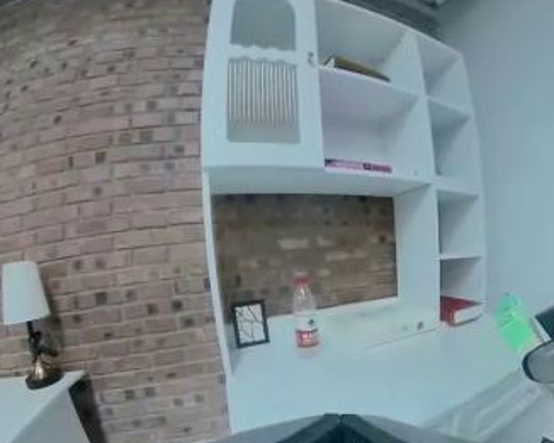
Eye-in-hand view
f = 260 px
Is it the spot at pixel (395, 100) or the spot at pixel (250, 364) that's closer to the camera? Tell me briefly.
Going with the spot at pixel (250, 364).
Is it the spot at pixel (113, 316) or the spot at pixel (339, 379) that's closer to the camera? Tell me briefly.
Going with the spot at pixel (339, 379).
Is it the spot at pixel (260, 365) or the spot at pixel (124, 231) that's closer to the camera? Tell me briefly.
Going with the spot at pixel (260, 365).
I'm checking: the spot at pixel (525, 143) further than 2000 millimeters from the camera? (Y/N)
N
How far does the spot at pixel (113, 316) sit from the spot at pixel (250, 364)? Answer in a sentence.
My estimate is 526 millimeters.
